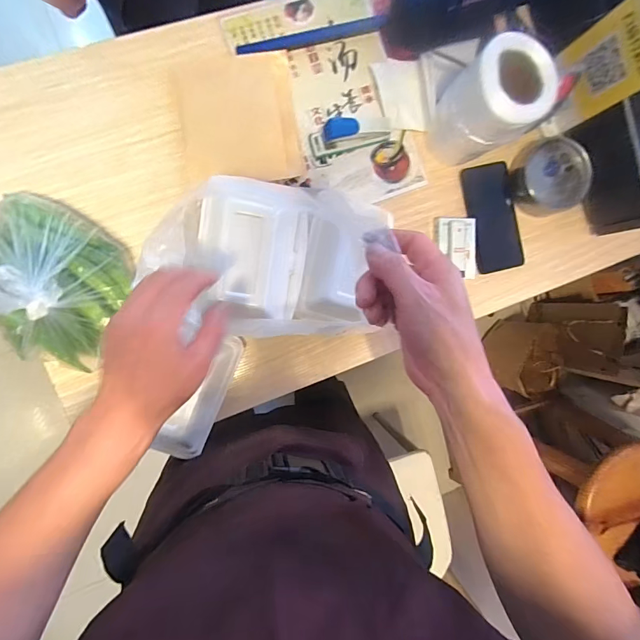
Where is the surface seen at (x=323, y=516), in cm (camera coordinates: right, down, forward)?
(0.3, 16.3, 32.8)

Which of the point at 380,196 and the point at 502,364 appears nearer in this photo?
the point at 380,196

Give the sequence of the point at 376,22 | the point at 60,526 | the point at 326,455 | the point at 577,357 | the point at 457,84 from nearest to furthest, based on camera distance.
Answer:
the point at 60,526 < the point at 326,455 < the point at 457,84 < the point at 376,22 < the point at 577,357

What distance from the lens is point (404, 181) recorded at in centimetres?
57.6

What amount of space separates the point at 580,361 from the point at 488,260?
79.6cm

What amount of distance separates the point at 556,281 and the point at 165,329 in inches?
22.71

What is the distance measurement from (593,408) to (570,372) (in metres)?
0.122

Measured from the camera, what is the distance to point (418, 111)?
1.846ft

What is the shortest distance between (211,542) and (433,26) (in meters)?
0.636

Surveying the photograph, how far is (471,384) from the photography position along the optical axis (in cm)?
27.7

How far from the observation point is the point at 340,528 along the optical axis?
0.324 m

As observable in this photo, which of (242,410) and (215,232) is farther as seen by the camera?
(242,410)

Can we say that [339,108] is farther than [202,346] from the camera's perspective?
Yes

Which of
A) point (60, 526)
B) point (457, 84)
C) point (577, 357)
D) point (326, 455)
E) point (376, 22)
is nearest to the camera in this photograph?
point (60, 526)

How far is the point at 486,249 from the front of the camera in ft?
2.018

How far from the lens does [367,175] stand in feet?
1.856

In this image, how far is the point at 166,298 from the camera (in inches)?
12.45

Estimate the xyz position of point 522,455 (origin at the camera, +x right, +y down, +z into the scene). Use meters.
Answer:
(0.143, 0.096, 0.280)

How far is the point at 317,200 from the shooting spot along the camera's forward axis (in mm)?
515

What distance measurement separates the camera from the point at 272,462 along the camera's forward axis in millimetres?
394

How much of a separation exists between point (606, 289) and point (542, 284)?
919 mm

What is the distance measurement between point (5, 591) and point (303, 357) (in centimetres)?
39.0

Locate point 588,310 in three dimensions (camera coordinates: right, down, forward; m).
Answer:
(0.770, -0.028, 1.138)
